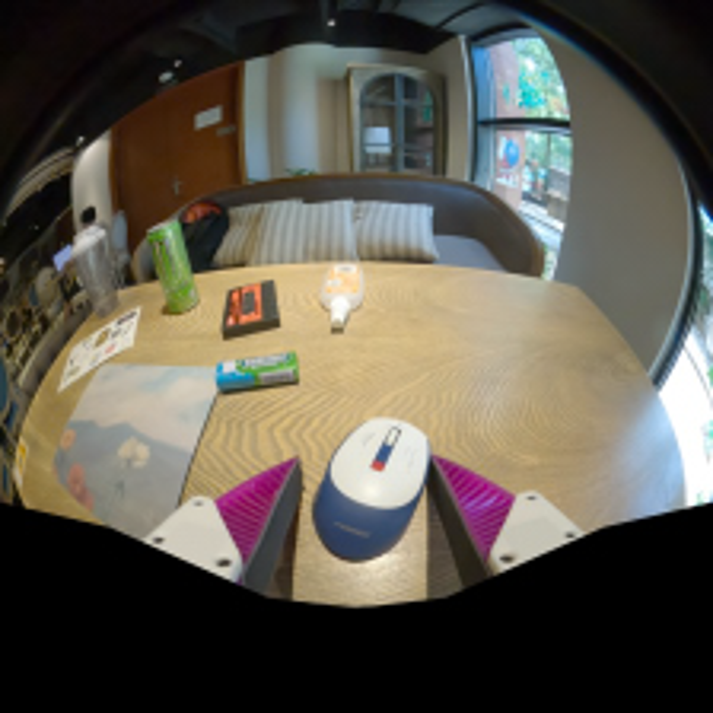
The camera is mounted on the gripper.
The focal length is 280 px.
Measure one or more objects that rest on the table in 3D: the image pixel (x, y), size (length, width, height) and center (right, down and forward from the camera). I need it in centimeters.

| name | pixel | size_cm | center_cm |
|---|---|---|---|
| blue and green package | [284, 367] | [8.3, 2.5, 2.3] | [-9.8, 2.0, 26.6] |

